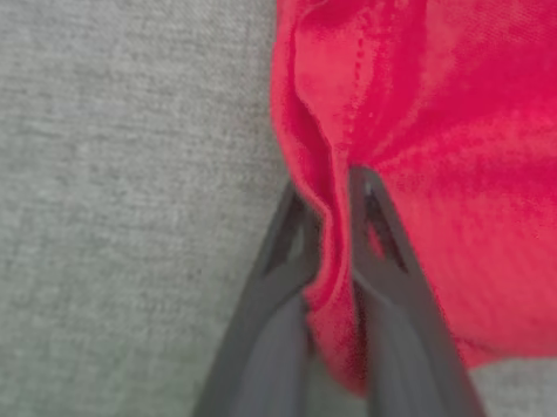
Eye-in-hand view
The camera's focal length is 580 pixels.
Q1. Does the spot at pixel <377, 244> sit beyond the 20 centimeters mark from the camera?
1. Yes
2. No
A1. 2.

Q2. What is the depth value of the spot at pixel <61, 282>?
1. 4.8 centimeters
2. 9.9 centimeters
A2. 2.

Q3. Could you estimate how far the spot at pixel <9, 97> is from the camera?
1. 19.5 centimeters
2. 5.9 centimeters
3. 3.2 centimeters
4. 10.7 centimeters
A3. 4.

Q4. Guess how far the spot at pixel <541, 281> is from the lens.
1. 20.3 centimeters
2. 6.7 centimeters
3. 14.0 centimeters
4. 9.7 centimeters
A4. 4.

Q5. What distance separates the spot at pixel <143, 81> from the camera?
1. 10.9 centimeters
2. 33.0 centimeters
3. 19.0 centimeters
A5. 1.

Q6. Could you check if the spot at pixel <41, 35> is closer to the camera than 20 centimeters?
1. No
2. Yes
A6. 2.

